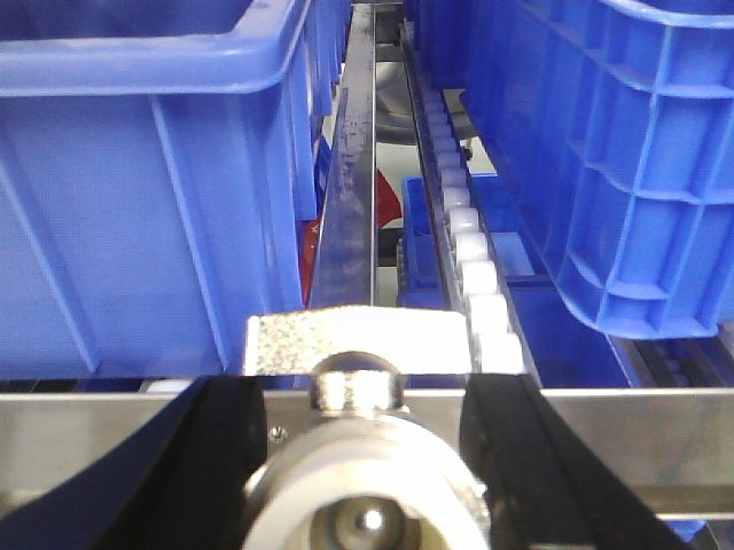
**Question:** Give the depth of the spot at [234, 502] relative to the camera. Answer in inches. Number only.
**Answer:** 3.1

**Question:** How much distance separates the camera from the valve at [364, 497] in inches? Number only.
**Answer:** 3.5

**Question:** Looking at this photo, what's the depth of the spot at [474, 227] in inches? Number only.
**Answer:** 16.1

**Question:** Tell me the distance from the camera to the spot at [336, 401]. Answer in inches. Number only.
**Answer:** 4.0

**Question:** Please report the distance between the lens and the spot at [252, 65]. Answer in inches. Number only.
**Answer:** 7.6

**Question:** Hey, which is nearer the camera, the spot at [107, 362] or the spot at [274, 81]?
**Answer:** spot at [274, 81]

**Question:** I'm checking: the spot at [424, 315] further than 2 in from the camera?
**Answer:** yes

